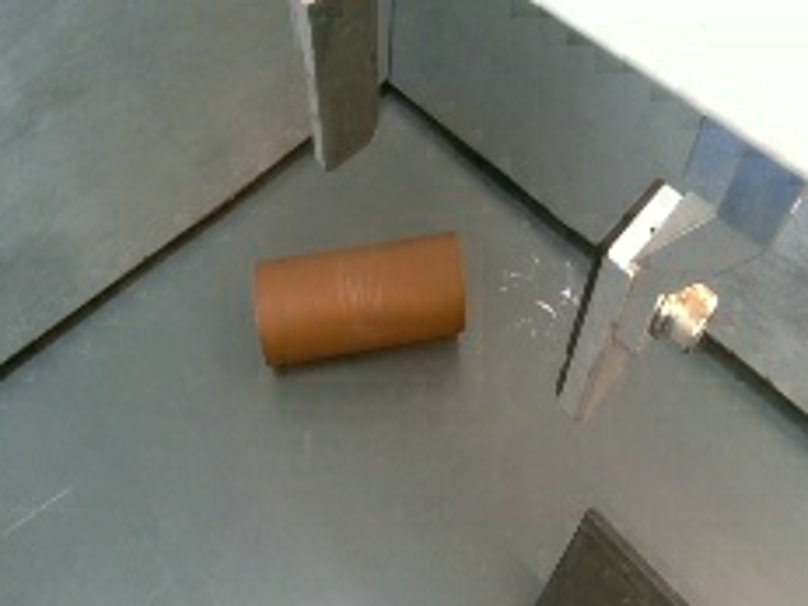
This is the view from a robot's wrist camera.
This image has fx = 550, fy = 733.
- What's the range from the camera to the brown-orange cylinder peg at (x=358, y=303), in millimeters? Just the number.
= 261
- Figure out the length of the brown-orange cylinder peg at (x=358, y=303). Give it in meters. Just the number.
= 0.097
